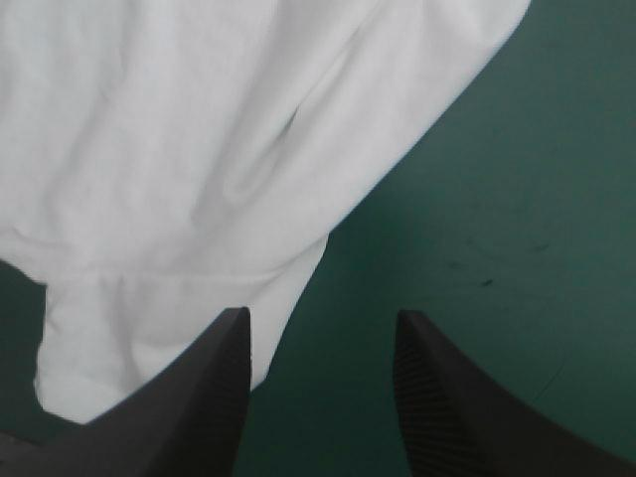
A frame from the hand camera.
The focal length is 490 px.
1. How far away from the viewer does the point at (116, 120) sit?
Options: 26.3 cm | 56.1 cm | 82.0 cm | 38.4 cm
26.3 cm
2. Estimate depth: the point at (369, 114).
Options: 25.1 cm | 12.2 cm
25.1 cm
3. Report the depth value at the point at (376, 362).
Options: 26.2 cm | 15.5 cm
26.2 cm
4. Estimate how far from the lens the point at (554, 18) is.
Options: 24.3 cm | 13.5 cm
24.3 cm
